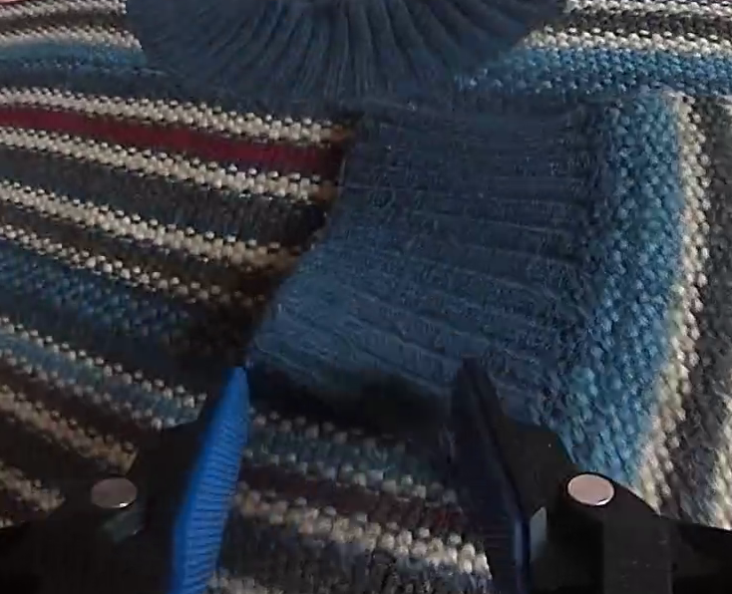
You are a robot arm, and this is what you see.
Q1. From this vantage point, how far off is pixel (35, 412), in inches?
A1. Roughly 6.5 inches.

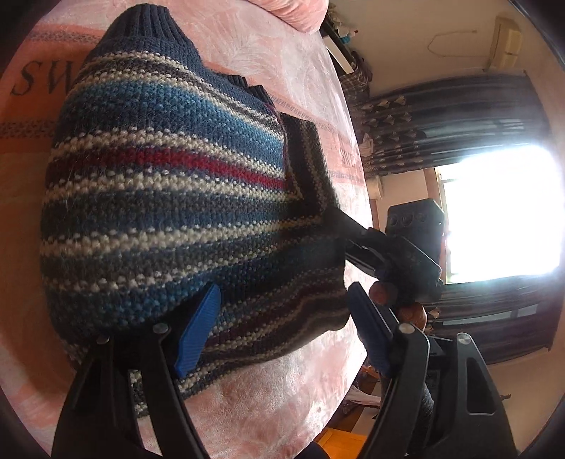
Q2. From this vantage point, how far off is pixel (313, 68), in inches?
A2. Roughly 16.8 inches.

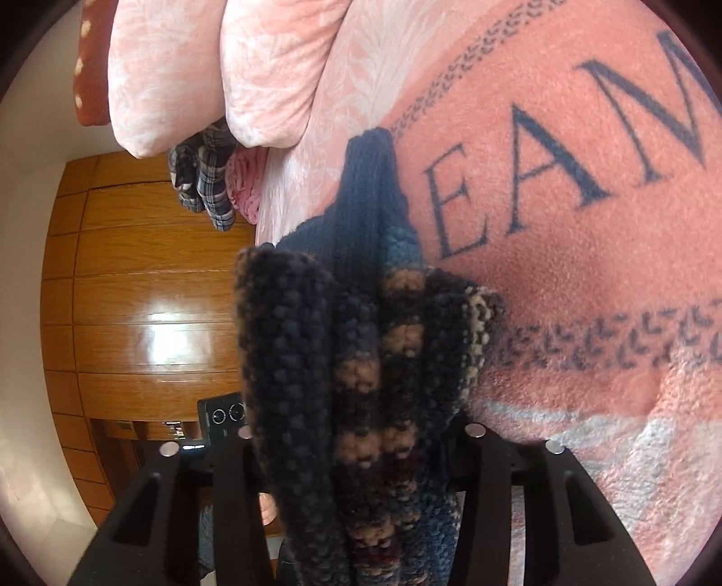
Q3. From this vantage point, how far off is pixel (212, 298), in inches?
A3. Roughly 72.2 inches.

